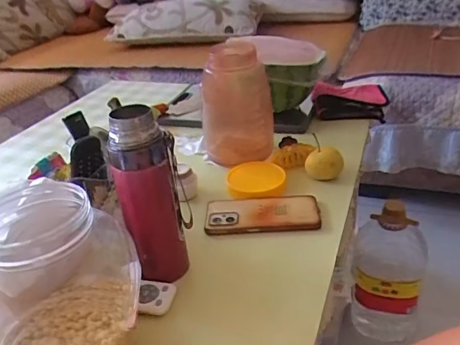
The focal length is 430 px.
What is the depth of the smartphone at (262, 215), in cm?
61.8
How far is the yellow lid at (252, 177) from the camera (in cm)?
68.2
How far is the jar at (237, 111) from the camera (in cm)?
73.0
